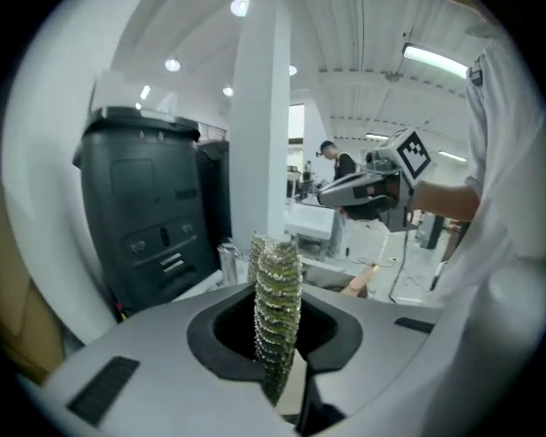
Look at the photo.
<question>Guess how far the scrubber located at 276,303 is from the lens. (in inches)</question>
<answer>2.8 in</answer>
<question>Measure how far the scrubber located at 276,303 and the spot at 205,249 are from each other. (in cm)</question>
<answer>76.2 cm</answer>
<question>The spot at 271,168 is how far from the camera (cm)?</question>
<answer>57.1 cm</answer>
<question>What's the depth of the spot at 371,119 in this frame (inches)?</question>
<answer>106.2 in</answer>
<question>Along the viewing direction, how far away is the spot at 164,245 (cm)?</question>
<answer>47.3 cm</answer>
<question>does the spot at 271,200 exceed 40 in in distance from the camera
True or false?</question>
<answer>false</answer>
